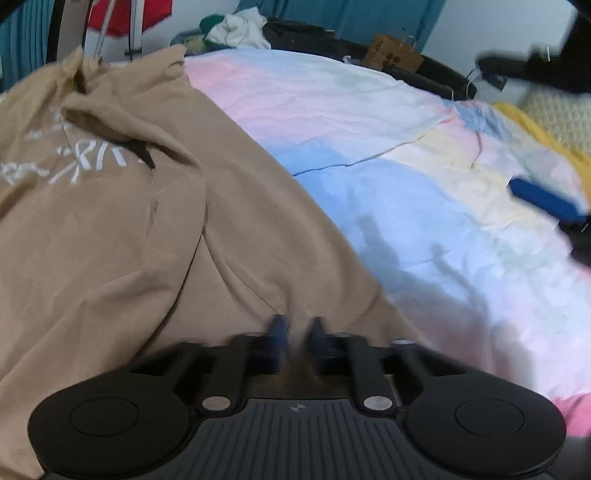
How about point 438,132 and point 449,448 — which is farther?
point 438,132

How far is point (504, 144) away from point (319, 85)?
0.714m

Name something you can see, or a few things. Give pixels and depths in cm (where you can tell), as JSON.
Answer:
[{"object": "bed", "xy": [388, 192], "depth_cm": 23.9}, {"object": "garment", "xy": [110, 229]}, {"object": "paper bag", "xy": [391, 51], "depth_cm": 126.0}, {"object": "pastel bedsheet", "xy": [406, 184], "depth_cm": 26.0}]

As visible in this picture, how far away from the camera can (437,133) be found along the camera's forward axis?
450 mm

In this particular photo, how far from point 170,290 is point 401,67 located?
1.831m

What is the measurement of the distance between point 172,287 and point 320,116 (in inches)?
10.71

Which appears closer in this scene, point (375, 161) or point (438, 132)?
point (375, 161)

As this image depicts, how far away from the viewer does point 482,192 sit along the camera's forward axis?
36.2 centimetres

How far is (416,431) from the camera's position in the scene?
0.163 feet

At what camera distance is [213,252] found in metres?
0.172

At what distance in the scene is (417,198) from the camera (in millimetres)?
252

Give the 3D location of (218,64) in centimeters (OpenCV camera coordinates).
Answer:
(-13.1, -31.6, 35.9)

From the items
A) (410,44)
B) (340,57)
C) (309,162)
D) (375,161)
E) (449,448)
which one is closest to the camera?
(449,448)

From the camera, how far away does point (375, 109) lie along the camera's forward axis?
402 millimetres

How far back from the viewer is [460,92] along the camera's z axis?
1.161 metres

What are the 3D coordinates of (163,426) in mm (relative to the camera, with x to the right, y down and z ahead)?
(-32, 40, 50)

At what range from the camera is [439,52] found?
1.338 meters

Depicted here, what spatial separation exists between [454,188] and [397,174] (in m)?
0.131
